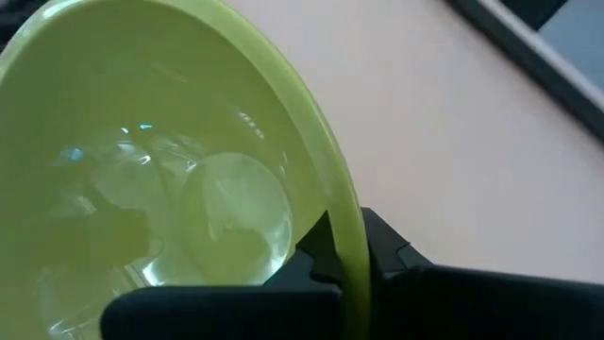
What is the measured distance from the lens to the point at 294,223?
0.131 meters

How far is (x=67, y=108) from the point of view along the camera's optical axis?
0.475 feet

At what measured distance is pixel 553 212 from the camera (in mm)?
349

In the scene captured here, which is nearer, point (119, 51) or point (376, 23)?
point (119, 51)

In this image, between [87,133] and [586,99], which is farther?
[586,99]

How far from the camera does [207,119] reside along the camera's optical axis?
0.454 feet

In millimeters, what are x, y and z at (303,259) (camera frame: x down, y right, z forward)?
(20, 0, 69)

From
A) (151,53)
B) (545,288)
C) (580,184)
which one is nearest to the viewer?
(545,288)

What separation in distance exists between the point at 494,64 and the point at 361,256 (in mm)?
433

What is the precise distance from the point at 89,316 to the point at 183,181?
0.082 m

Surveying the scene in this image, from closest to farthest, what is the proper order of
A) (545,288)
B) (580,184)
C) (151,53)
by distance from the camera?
(545,288)
(151,53)
(580,184)

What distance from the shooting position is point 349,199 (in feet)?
0.249

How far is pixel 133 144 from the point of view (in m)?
0.154

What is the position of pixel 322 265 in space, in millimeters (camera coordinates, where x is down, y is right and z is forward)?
(20, 4, 66)

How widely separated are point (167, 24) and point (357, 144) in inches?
12.38

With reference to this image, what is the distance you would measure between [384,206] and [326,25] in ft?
0.900

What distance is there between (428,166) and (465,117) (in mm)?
80

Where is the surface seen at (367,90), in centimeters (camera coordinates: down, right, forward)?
(-11.1, 8.8, 41.6)

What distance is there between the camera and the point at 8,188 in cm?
14.4

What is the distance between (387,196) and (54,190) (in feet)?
1.074

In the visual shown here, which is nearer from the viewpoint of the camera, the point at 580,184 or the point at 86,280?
the point at 86,280

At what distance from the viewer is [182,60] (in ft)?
0.409

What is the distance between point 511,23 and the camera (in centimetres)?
39.2
